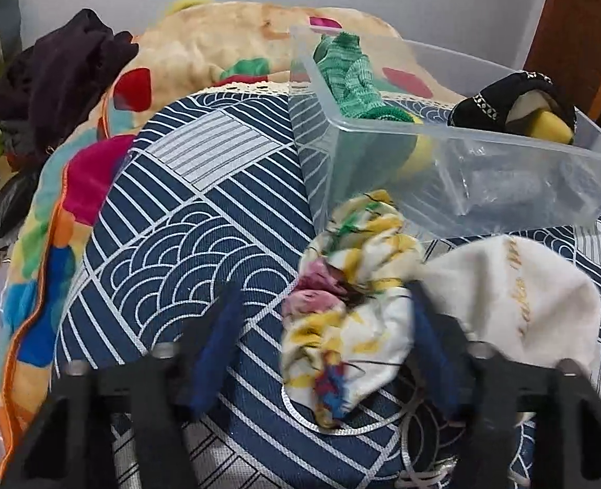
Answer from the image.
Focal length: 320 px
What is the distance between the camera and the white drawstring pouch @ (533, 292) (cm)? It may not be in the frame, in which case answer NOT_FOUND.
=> 9.0cm
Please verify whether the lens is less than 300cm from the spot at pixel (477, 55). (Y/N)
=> Y
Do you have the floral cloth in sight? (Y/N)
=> Y
